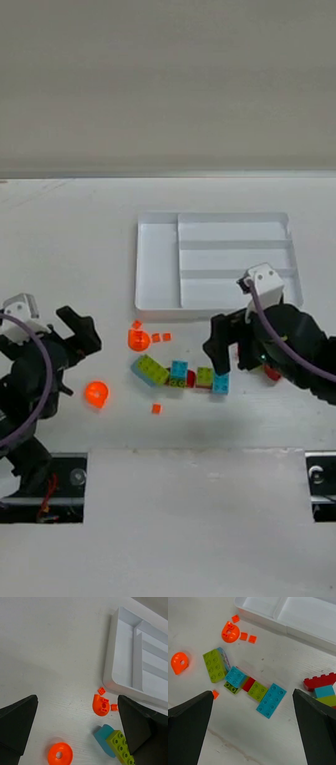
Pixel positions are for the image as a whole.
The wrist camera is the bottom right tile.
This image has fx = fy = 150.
The axial distance from the jaws to the white tray at column 260, row 617 is 215 millimetres.
The side-to-side move that centers the gripper on the white tray at column 260, row 617 is 13 millimetres to the right.
Measured from the fingertips, the legos at column 271, row 700 is 151 millimetres away.
